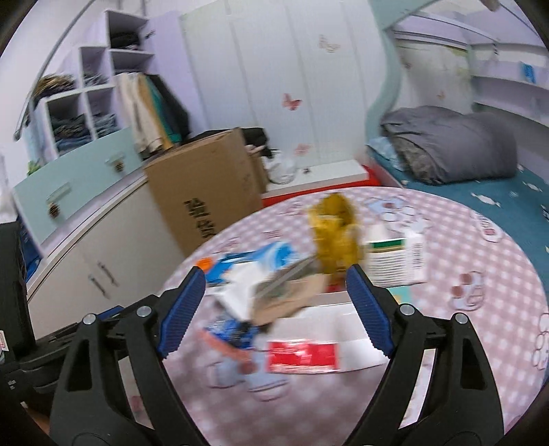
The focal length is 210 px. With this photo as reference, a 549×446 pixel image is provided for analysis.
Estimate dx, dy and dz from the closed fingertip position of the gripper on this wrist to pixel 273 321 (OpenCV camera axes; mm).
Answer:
(-3, 63, 44)

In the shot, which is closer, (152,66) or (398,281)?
(398,281)

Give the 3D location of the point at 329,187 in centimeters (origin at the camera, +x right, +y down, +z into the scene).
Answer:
(32.3, -14.3, 125.0)

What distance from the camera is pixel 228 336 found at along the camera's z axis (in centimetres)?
18.2

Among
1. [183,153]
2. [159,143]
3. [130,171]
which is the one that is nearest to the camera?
[183,153]

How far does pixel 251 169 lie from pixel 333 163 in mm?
662

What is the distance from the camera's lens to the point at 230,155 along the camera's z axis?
0.861 m

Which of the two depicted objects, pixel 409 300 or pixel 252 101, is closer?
pixel 409 300

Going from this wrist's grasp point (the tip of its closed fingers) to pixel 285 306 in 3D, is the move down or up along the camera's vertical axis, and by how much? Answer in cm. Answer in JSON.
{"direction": "down", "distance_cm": 5.2}

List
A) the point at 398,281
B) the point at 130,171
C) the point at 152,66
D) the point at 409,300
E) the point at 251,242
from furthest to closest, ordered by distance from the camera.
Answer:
the point at 152,66 > the point at 130,171 > the point at 251,242 > the point at 398,281 > the point at 409,300

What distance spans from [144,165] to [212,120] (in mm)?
622

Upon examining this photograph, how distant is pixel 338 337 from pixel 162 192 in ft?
3.241

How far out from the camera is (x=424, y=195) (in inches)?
13.01

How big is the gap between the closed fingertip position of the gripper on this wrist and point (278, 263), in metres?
0.112

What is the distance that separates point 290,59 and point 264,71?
0.198 metres

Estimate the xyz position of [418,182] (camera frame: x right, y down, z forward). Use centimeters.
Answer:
(70.5, -14.3, 87.5)

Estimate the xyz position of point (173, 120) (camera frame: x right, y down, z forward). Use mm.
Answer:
(-596, -527, 1041)

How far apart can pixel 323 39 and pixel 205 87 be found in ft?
2.944

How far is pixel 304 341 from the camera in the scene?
0.166 m

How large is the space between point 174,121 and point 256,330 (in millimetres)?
1211

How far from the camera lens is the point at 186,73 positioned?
1.169 meters

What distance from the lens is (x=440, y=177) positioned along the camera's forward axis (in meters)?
0.772

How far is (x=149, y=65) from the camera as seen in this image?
3.570ft

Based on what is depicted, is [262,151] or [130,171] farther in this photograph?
[262,151]

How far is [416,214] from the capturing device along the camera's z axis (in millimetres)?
296

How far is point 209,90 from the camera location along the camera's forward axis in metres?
1.284

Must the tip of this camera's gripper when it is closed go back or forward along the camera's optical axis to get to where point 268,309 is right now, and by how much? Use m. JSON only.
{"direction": "forward", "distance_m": 0.056}
